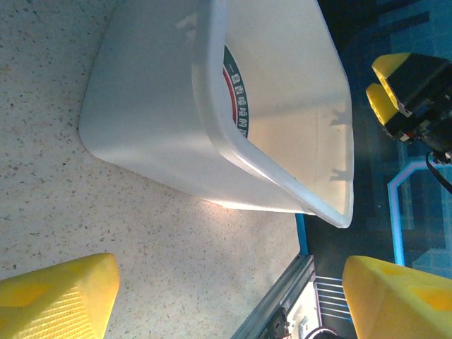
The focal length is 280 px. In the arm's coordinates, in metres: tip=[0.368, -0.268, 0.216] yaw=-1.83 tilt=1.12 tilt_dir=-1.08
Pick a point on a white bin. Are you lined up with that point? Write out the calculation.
White bin: pixel (159, 105)
Going straight down, the gripper lands at: (6, 242)
Error right in the picture: about 0.023 m
Error up in the picture: about 0.085 m
Picture right, in the arm's axes = (cos(yaw), sin(yaw)) = (cos(-1.83), sin(-1.83)) = (-0.256, -0.967)
Picture up, in the arm's axes = (-sin(yaw), cos(yaw)) = (0.967, -0.256)
Move = error right * picture right + error up * picture up = 0.023 * (-0.256, -0.967) + 0.085 * (0.967, -0.256) = (0.076, -0.044) m
Target = tip + move = (0.368, -0.268) + (0.076, -0.044) = (0.444, -0.312) m
Distance to move = sqrt(0.076^2 + (-0.044)^2) = 0.088 m
Lined up (within 0.02 m)? 0.088 >= 0.02, so no
